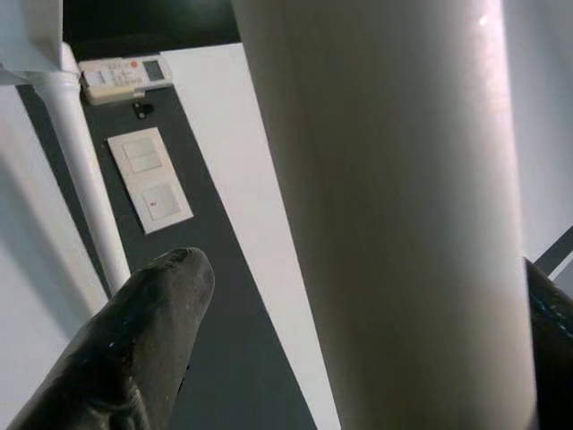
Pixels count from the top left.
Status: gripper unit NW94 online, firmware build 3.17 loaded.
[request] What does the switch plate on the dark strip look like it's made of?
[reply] White plastic, by the look of it
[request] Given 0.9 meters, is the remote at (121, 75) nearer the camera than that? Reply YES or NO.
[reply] YES
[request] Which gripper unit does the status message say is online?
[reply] The status message says gripper unit NW94 is online.
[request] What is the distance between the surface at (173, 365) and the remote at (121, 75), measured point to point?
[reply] 0.591 meters
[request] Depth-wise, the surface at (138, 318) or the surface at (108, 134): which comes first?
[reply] The surface at (138, 318)
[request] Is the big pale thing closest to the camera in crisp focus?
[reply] No, it's somewhat blurry
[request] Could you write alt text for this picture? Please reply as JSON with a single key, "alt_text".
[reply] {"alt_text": "A large, pale grey rounded object close to the camera, with a dark gripper finger at the lower left and a remote control and switch plate on a dark strip behind."}
